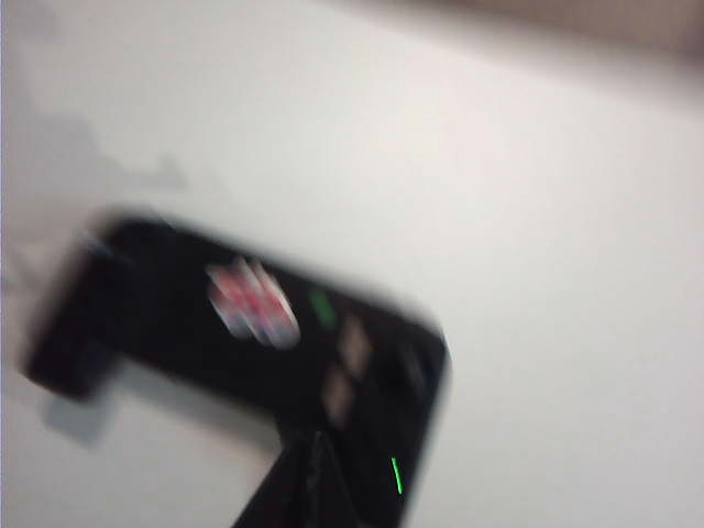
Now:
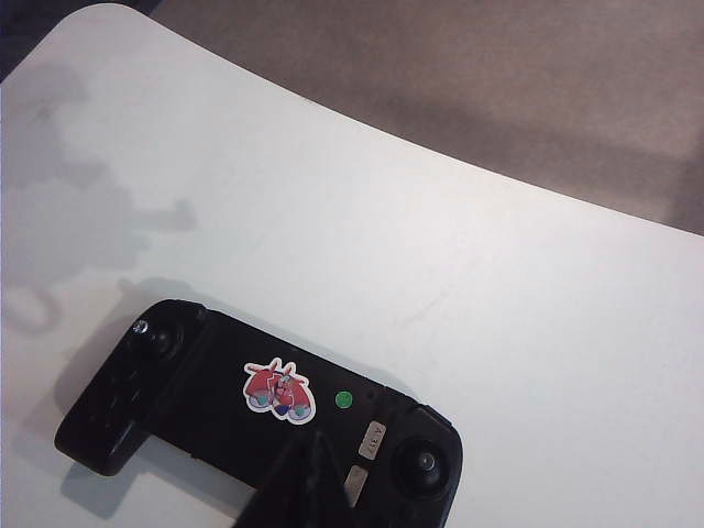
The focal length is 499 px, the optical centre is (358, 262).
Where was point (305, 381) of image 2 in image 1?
[285, 300]
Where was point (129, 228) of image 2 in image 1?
[86, 146]
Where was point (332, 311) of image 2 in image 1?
[312, 226]
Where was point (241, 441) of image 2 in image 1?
[220, 362]
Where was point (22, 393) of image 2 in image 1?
out of view
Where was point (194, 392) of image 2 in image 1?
[166, 315]
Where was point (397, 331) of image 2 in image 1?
[382, 243]
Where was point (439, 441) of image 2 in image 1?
[427, 352]
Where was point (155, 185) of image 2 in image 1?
[110, 97]
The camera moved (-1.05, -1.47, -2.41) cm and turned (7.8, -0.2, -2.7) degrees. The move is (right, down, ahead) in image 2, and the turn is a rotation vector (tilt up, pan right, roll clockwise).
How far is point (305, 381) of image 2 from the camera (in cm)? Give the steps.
In image 1: (285, 300)
Lens distortion: small
Without the rotation = (285, 300) rotated by (-7.8, 0.2, 2.7) degrees = (282, 366)
Shift in x = 282 − 305 = -23 px
Pixels from centre = 282 − 358 = -76 px
Depth = (focal length × move right − pixels from centre × move ahead) ÷ shift = (499 × (-1.05) − (-76) × (-2.41)) ÷ (-23) = (-523.95 − 183.16) ÷ (-23) = -707.11 ÷ (-23) = 30.7 cm
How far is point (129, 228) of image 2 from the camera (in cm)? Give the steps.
In image 1: (86, 146)
Lens distortion: small
Without the rotation = (86, 146) rotated by (-7.8, 0.2, 2.7) degrees = (99, 204)
Shift in x = 99 − 129 = -30 px
Pixels from centre = 99 − 358 = -259 px
Depth = (focal length × move right − pixels from centre × move ahead) ÷ shift = (499 × (-1.05) − (-259) × (-2.41)) ÷ (-30) = (-523.95 − 624.19) ÷ (-30) = -1148.14 ÷ (-30) = 38.3 cm
